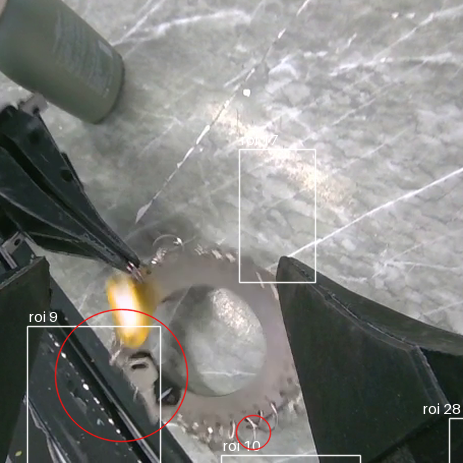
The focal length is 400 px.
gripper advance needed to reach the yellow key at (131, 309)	4.9 centimetres.
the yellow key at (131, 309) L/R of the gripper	Left.
